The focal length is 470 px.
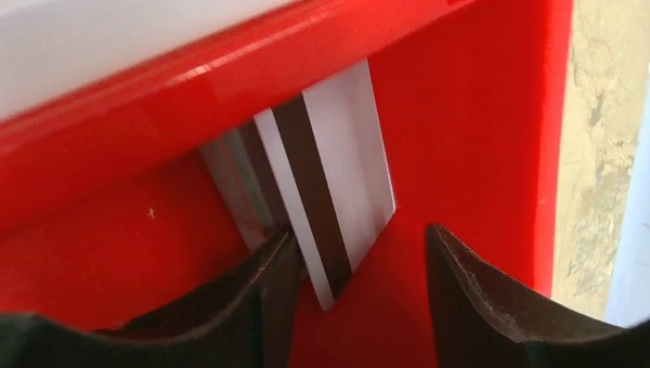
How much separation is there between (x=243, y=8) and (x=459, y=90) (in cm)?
8.4

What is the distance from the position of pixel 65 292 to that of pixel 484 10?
0.440 feet

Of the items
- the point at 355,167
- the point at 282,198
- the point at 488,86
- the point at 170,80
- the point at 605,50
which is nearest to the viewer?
the point at 170,80

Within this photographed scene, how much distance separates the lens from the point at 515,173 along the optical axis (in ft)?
0.412

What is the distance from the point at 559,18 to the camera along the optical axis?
96mm

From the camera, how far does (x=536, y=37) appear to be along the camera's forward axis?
97 mm

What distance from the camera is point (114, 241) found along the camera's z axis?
14.0 cm

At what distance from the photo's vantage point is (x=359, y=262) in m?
0.174

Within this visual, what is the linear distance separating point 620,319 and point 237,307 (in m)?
0.545

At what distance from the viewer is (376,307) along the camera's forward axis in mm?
159

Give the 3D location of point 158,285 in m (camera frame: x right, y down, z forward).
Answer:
(-0.052, 0.032, 0.153)

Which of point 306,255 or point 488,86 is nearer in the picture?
point 488,86

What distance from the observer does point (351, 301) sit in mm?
164

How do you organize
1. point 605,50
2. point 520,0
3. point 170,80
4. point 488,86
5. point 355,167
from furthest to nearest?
point 605,50 > point 355,167 > point 488,86 > point 520,0 > point 170,80

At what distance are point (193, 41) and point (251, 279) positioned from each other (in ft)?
0.176

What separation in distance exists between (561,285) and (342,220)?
0.922 ft

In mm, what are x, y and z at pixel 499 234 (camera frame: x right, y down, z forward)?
(55, 16, 144)

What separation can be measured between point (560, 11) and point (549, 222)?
64mm

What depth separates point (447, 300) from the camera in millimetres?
106

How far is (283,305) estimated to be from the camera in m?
0.117

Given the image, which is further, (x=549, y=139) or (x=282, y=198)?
(x=282, y=198)

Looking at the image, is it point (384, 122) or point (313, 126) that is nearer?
point (313, 126)

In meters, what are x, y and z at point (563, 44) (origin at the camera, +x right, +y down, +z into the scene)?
(0.053, -0.031, 0.100)
